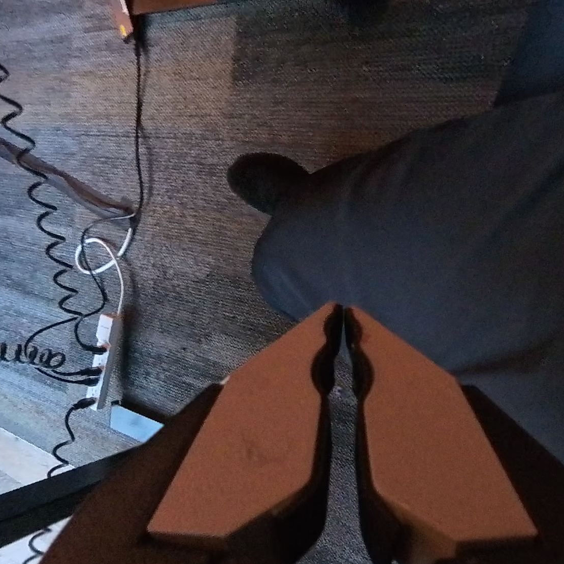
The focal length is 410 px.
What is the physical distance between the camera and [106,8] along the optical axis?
1239 millimetres

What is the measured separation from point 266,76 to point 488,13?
440 millimetres

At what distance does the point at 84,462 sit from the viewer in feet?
4.23

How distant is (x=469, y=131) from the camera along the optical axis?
215mm

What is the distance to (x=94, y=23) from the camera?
1265mm

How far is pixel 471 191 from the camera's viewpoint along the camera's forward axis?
19.5 centimetres

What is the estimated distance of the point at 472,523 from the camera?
0.185 ft

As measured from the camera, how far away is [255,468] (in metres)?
0.07

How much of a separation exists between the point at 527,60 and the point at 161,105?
101.0cm

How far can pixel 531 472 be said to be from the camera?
2.50 inches

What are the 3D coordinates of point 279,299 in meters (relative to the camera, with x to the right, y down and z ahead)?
(0.002, 0.017, 0.327)

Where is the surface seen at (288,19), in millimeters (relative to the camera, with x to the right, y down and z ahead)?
(30, -514, 929)

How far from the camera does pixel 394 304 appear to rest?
0.718 feet

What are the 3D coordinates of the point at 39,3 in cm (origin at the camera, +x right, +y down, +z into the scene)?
(-63.8, -74.1, 140.0)
